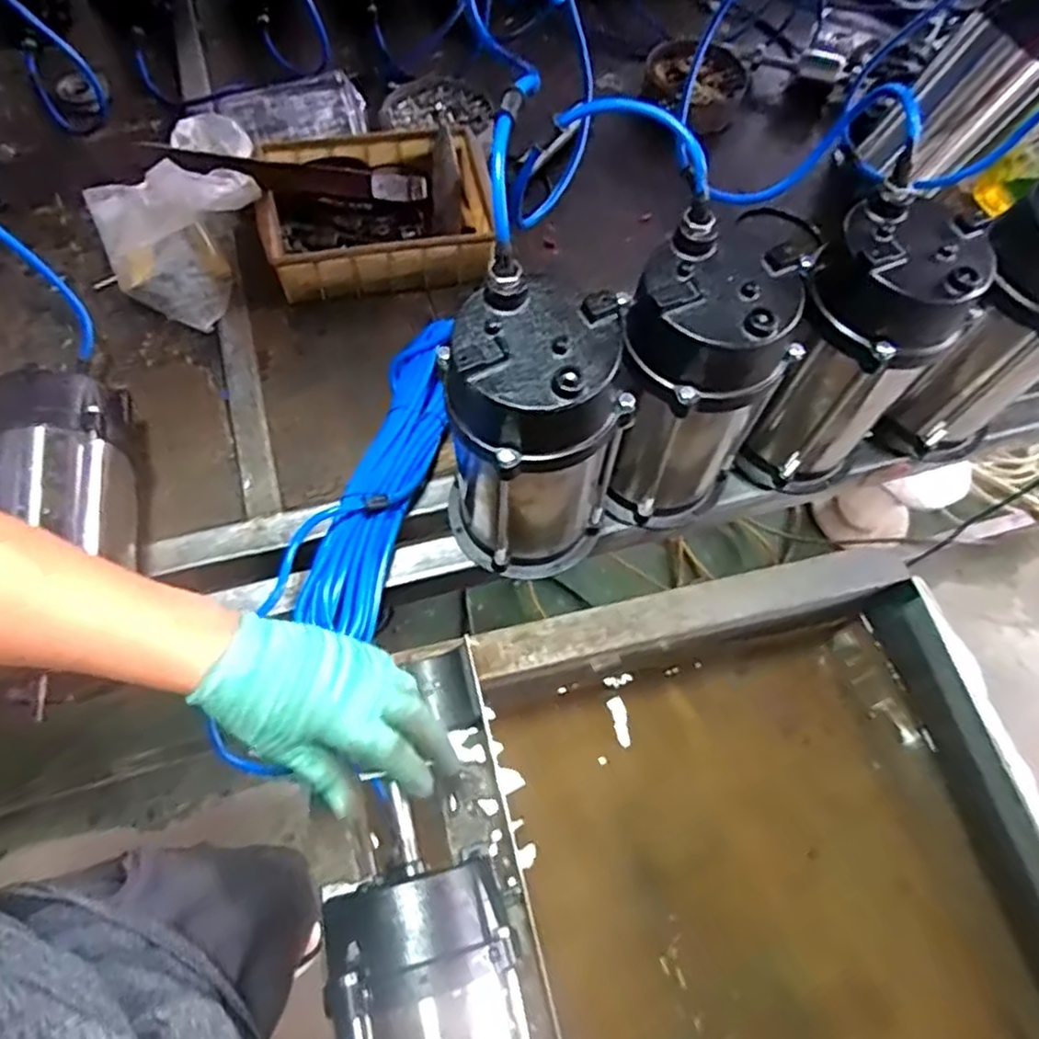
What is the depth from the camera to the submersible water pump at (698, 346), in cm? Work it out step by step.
Edges: (753, 232), (624, 524)
Actual size across the view: about 26.2 cm
Apparent size = sqrt((753 - 624)^2 + (524 - 232)^2) = 319 px
Focal length: about 720 px
Distance = focal length * actual size / apparent size = 720 * 26.2 / 319 = 59.1 cm
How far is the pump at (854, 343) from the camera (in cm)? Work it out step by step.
Edges: (945, 205), (755, 486)
Actual size across the view: about 29.1 cm
Apparent size = sqrt((945 - 755)^2 + (486 - 205)^2) = 339 px
Distance = focal length * actual size / apparent size = 720 * 29.1 / 339 = 61.8 cm
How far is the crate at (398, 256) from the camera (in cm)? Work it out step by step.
Edges: (255, 215), (492, 215)
Actual size across the view: about 26.3 cm
Apparent size = 492 - 255 = 237 px
Distance = focal length * actual size / apparent size = 720 * 26.3 / 237 = 79.9 cm
